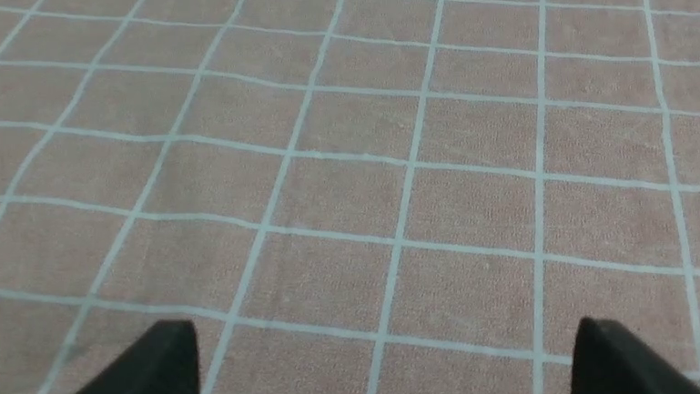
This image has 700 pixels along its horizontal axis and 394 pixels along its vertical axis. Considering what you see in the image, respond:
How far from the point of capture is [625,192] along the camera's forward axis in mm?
296

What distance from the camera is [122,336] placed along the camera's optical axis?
0.844ft

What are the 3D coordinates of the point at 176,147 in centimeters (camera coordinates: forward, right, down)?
(31.8, -6.7, -1.9)

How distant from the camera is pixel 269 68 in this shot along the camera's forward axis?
352 mm

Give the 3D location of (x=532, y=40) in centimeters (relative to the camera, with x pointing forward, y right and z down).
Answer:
(36.2, 8.1, -7.0)

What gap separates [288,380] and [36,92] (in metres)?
0.18

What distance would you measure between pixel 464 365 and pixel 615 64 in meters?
0.17

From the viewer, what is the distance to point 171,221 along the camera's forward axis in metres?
0.29

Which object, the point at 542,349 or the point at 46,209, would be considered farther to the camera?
the point at 46,209

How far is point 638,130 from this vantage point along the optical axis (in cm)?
31.9

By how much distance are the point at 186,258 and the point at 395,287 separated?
0.07 metres

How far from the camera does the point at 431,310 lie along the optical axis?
261mm

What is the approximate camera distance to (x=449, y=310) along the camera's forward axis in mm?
261

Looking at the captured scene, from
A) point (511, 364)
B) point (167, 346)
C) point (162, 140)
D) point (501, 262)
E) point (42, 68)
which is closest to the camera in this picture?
point (167, 346)

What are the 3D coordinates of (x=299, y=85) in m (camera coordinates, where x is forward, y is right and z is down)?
(0.344, -0.021, -0.047)

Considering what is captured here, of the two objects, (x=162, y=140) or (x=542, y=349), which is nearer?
(x=542, y=349)

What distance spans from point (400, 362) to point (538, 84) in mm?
148

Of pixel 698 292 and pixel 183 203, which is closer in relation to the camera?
pixel 698 292

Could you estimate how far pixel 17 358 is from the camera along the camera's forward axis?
0.828 feet

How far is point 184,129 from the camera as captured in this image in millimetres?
326

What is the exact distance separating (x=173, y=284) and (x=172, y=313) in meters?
0.01

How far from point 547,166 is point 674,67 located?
0.09 meters

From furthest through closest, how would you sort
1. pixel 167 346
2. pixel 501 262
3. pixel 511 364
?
pixel 501 262 → pixel 511 364 → pixel 167 346
